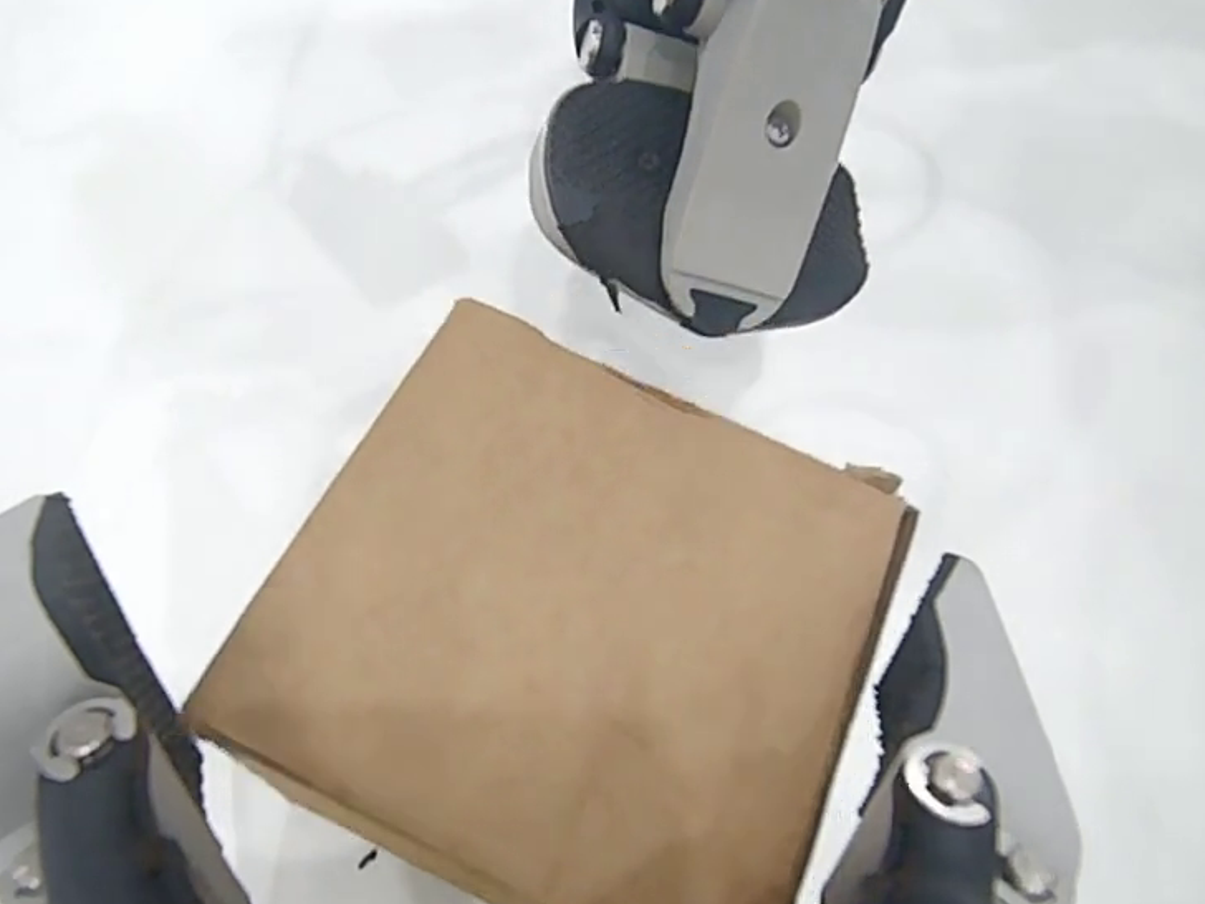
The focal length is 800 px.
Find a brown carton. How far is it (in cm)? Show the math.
Location: (576, 611)
Endpoints: (300, 529), (838, 761)
Size in pixels = √((838 - 300)² + (761 - 529)²) = 586 px
True size ≈ 7.8 cm
Depth = focal length × true size / size in pixels = 800 × 7.8 / 586 = 10.6 cm
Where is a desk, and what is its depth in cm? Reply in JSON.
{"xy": [15, 216], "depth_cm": 23.4}
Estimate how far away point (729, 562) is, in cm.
11.1
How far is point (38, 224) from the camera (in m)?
0.23
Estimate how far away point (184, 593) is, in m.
0.19
